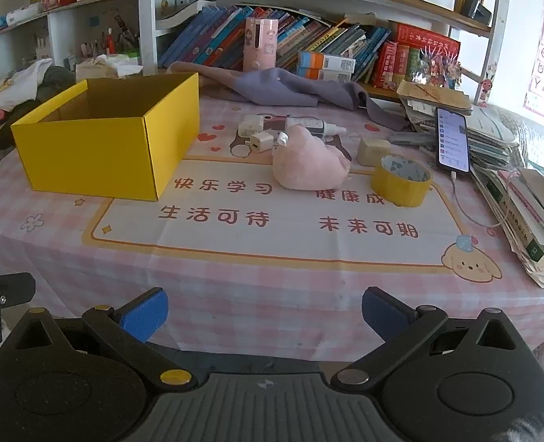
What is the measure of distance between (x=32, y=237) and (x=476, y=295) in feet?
1.824

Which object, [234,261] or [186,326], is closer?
[234,261]

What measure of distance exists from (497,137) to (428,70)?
0.275m

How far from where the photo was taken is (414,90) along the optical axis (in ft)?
1.969

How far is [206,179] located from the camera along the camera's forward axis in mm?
416

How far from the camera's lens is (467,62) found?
0.753m

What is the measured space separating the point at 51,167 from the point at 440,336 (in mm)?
459

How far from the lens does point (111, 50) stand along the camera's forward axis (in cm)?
67.4

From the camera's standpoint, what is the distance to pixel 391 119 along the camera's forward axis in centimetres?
65.9

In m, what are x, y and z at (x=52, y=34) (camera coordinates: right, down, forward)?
(-0.726, -0.622, 0.651)

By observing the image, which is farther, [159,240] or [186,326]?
[186,326]

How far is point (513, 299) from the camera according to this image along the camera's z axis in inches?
11.24

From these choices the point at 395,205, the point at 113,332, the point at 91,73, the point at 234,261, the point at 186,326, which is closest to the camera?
the point at 113,332

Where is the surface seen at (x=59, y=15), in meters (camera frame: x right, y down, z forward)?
(-0.712, -0.695, 0.641)

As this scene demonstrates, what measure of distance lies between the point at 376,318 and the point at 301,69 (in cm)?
73.0

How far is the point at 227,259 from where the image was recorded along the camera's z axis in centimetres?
31.0

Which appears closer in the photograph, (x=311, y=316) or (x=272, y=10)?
(x=311, y=316)

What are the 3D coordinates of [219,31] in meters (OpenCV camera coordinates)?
(-0.142, -0.520, 0.698)

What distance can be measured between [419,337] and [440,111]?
0.625 metres

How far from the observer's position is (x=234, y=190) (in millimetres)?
401

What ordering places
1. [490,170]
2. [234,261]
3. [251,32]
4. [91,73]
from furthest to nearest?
[251,32], [91,73], [490,170], [234,261]

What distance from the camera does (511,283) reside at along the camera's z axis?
0.303 metres

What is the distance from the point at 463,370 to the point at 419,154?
0.580m
